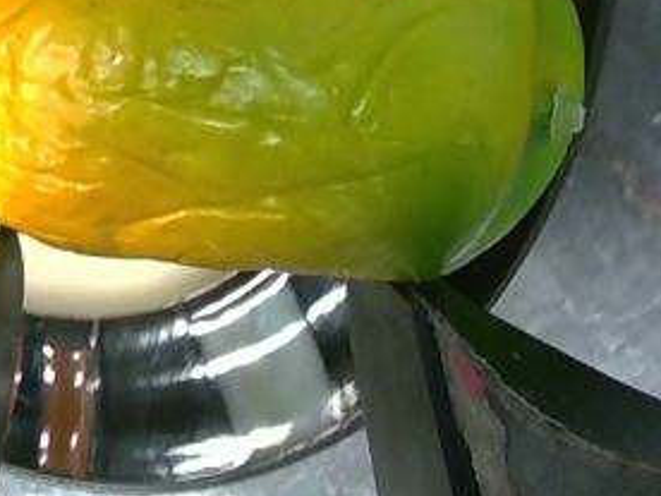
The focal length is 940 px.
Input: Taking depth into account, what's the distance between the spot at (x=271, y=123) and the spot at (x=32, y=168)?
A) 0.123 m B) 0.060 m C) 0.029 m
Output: C
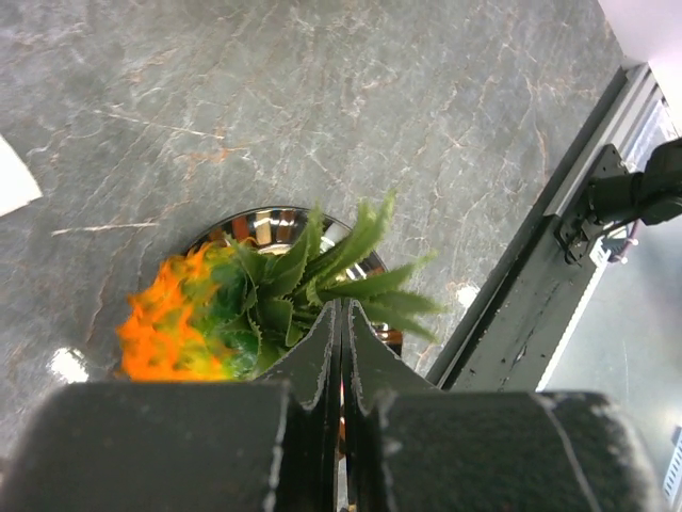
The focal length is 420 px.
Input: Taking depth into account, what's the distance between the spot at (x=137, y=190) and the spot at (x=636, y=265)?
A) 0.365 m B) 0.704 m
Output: B
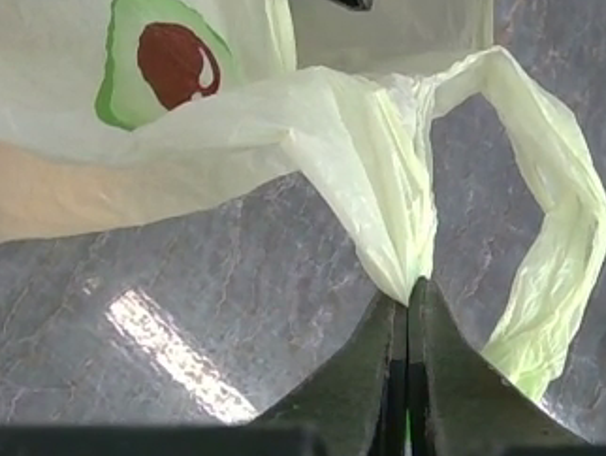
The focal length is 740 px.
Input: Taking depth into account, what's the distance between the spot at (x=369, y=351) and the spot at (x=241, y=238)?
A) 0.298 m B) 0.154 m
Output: A
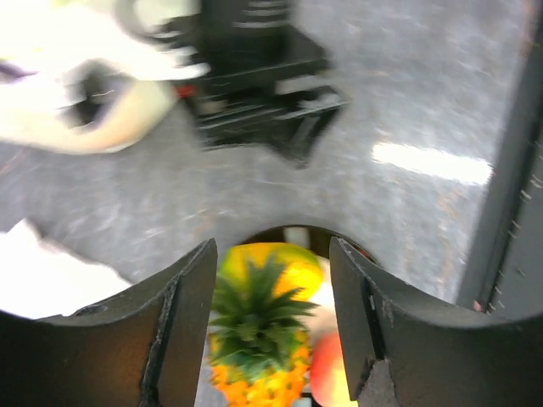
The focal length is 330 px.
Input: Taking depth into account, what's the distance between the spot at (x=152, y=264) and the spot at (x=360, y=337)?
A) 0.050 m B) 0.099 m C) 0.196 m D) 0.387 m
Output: D
